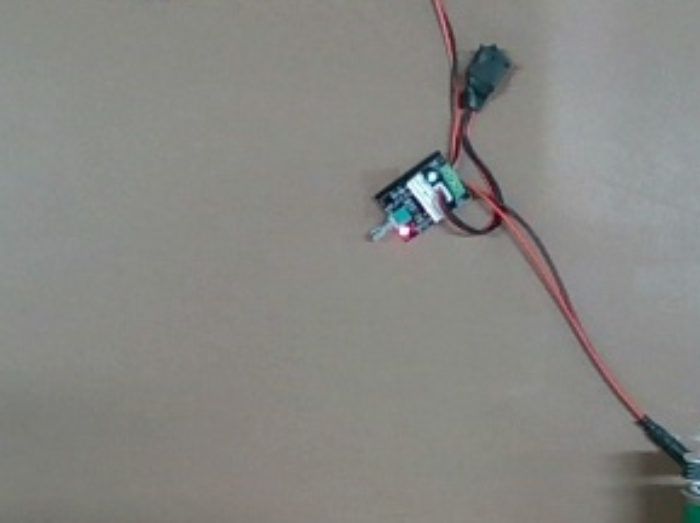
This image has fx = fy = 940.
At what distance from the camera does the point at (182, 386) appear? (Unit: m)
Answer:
0.598 metres
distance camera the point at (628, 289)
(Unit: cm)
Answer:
59.4 centimetres
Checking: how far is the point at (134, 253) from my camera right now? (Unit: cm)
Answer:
59.9 centimetres
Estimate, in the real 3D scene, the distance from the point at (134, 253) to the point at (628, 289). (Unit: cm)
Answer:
31.3 centimetres
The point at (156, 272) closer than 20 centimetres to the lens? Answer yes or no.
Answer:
no
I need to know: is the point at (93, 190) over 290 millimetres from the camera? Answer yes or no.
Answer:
yes
